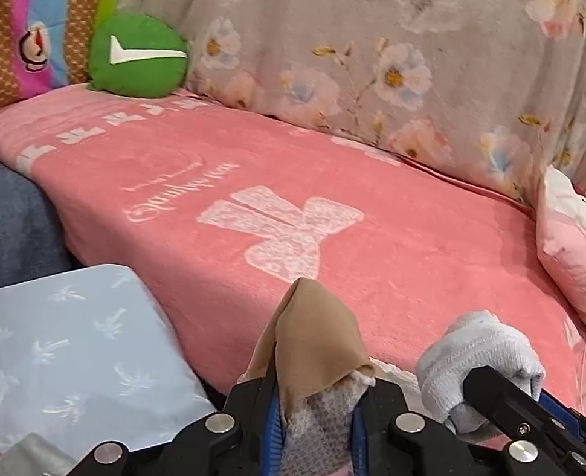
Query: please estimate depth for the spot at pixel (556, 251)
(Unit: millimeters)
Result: 543 millimeters
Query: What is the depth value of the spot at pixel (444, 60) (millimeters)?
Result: 796 millimeters
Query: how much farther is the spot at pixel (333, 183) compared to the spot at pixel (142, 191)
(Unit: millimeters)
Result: 168 millimeters
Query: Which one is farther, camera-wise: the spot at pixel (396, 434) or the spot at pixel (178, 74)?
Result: the spot at pixel (178, 74)
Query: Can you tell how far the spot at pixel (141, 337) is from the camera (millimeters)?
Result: 418 millimeters
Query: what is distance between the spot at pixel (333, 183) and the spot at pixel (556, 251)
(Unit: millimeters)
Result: 468 millimeters
